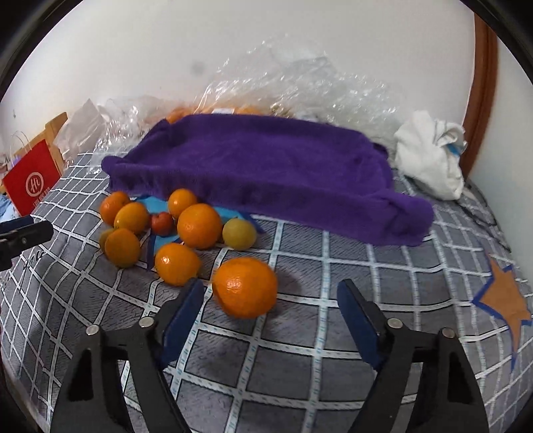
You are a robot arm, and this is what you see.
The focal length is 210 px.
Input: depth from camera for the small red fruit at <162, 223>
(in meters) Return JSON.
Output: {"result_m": 0.171}
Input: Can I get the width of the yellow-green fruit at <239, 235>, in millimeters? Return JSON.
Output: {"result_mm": 27}
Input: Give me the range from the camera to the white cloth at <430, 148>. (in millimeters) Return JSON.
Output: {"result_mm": 218}
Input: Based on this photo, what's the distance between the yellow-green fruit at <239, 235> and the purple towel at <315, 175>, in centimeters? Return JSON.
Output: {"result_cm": 13.9}
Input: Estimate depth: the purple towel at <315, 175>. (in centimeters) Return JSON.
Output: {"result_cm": 24.7}
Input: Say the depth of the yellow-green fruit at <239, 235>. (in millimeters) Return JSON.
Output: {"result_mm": 159}
